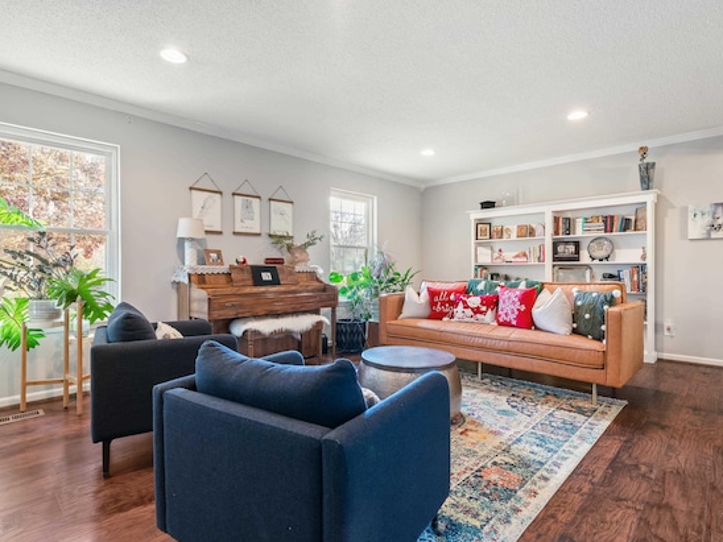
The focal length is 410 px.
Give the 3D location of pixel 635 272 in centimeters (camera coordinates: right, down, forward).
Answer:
(299, 1, 443)

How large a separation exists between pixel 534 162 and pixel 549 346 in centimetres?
298

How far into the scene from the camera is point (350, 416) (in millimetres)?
1159

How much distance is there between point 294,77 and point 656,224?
160 inches

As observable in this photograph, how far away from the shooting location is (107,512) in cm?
173

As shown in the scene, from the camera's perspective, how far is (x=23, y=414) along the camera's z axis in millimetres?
2835

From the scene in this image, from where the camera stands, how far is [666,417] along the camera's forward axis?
9.04ft

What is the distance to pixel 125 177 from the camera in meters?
3.48

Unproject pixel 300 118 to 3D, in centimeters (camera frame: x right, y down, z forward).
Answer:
(-56, -140, 371)

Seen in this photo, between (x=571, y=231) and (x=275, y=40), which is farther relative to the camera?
(x=571, y=231)

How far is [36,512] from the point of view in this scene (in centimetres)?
173

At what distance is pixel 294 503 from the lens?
1.08m

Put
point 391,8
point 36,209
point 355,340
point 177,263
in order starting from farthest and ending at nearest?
point 355,340
point 177,263
point 36,209
point 391,8

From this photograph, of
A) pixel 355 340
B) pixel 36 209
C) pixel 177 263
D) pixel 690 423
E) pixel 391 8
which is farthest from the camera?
pixel 355 340

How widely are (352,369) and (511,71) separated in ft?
8.41

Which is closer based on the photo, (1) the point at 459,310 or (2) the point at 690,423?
(2) the point at 690,423

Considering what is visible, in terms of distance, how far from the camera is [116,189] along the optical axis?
3462 mm

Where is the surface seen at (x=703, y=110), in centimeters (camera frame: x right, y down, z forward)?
(299, -140, 352)

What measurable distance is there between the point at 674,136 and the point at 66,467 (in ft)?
18.9

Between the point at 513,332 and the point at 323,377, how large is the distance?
265 centimetres

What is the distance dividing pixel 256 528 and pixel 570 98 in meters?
3.58

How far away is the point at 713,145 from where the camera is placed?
160 inches
